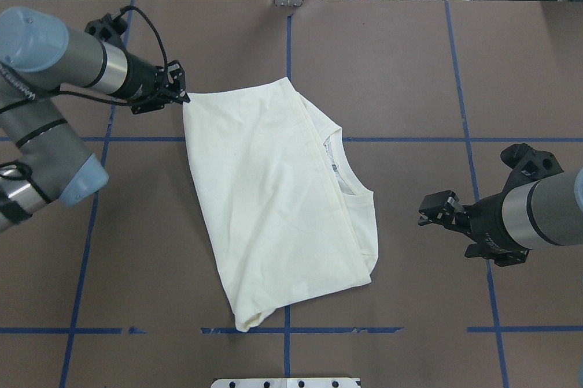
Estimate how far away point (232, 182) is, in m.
0.851
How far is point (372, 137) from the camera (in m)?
0.900
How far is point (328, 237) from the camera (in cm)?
81.6
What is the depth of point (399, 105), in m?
0.935
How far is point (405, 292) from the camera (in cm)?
78.6
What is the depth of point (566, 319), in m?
0.769
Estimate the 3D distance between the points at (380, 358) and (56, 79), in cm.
68.4
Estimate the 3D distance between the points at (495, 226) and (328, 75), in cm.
59.9
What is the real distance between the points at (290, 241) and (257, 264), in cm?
8.4
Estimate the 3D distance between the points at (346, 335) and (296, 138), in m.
0.422
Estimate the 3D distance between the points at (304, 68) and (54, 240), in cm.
66.2
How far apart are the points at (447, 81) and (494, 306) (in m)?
0.513
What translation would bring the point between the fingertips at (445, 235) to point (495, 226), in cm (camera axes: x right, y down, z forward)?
0.2, -2.9, -16.1
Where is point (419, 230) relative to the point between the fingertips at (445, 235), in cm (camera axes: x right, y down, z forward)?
1.4, 1.1, 18.6
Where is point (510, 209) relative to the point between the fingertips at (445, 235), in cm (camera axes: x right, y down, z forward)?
0.5, -5.1, -18.8
